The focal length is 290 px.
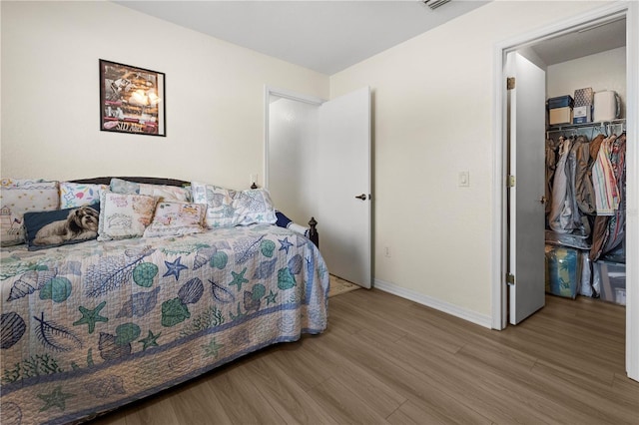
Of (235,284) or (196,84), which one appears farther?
(196,84)

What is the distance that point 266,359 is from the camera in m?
1.77

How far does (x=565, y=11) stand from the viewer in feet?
5.94

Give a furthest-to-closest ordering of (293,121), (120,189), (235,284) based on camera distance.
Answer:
(293,121), (120,189), (235,284)

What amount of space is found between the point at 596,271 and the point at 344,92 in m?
3.12

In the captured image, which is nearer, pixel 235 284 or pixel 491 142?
pixel 235 284

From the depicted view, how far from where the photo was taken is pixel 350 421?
1.29 metres

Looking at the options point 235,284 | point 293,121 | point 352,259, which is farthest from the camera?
point 293,121

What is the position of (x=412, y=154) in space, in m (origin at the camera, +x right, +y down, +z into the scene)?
(0.87, -0.54, 2.69)

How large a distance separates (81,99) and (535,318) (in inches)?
151

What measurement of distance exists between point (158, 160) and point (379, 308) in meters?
2.25

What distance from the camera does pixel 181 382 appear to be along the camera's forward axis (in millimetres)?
1504

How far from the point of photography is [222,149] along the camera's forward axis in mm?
2723

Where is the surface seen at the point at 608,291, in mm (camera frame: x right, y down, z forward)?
(2694, 740, 2697)

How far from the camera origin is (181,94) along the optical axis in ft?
8.12

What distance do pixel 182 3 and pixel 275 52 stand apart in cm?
94

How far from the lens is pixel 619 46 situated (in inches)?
108

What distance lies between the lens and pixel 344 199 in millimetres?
3197

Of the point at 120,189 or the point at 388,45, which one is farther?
the point at 388,45

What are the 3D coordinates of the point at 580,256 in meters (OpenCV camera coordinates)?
(2.60, 0.44, 2.88)

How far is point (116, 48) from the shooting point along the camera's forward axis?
85.3 inches

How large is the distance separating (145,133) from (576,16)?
305cm

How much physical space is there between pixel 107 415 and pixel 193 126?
209 cm
